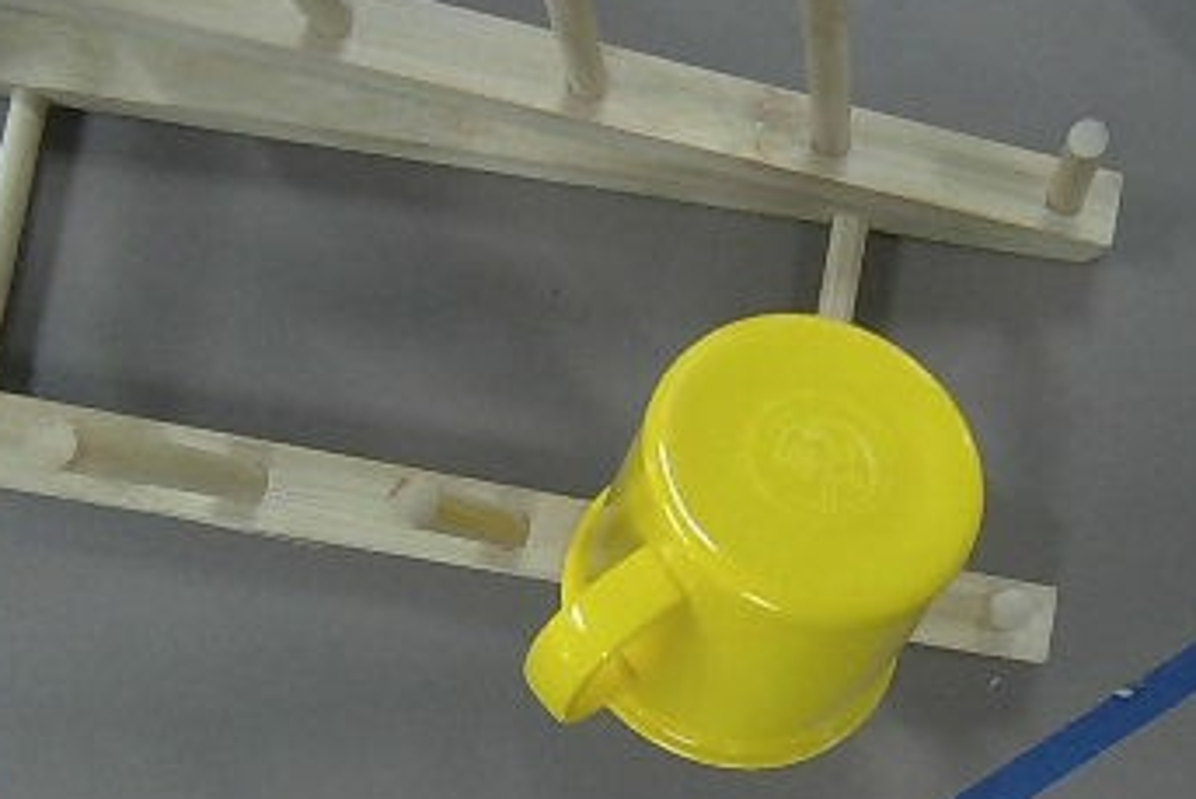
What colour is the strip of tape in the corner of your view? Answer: Blue
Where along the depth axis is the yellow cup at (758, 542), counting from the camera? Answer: 289 mm
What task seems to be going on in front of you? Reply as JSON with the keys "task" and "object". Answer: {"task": "placing a mug on or taking it off a wooden rack", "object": "mug"}
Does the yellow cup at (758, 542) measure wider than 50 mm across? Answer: Yes
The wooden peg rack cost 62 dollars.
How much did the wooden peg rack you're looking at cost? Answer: The wooden peg rack cost 62 dollars.
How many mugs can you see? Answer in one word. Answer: One
